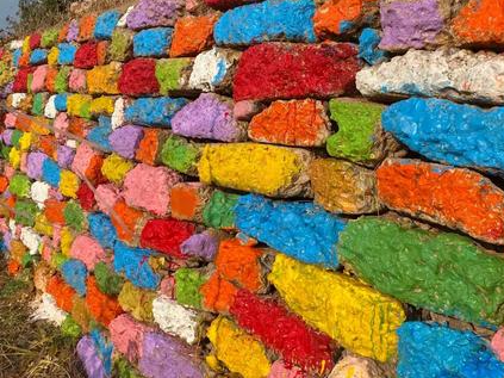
So how far away from us is the green painted stone at pixel 436,272 in this picture?
1.84 m
what is distance of the red painted stone at pixel 296,72 to the camera
2.14 m
From where this photo was taken, how far away is the orange painted stone at pixel 446,197?
1.80 m
